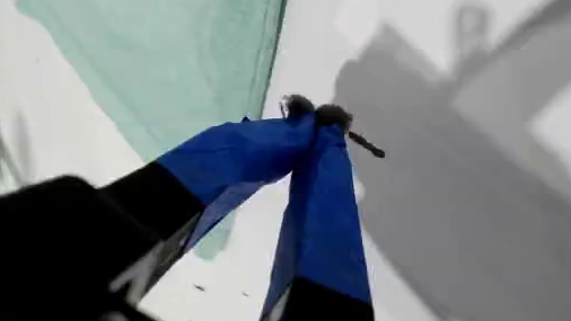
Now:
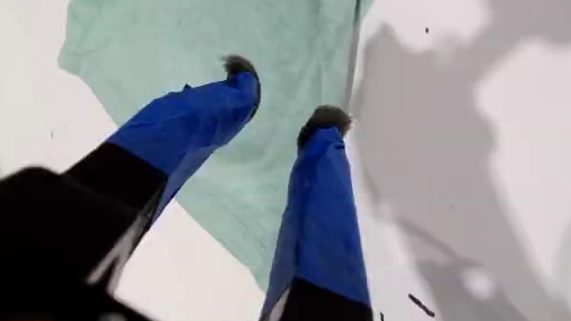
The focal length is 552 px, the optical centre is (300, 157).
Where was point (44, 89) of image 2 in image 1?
[22, 21]
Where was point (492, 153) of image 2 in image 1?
out of view
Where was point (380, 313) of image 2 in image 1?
hidden
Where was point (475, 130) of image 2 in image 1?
out of view
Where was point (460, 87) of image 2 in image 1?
out of view
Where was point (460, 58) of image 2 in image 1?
out of view
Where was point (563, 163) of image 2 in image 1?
out of view
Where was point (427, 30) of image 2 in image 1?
out of view
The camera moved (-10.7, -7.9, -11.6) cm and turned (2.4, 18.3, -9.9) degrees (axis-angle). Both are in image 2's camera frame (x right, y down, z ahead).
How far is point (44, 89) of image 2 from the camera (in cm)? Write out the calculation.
Match in image 1: (22, 21)
Lens distortion: small
Without the rotation = (22, 21) rotated by (-2.4, -18.3, 9.9) degrees = (-209, -59)
Disparity in x = -209 - 44 = -253 px
Pixels from centre = -209 - 300 = -509 px
Depth = (focal length * move right - pixels from centre * move ahead) / disparity = (552 * (-10.7) - (-509) * (-11.6)) / (-253) = (-5906.4 - 5904.4) / (-253) = -11810.8 / (-253) = 46.7 cm
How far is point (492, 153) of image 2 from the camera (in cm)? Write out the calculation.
Match in image 1: out of view, so can't triangulate
Estimated depth: about 26.5 cm
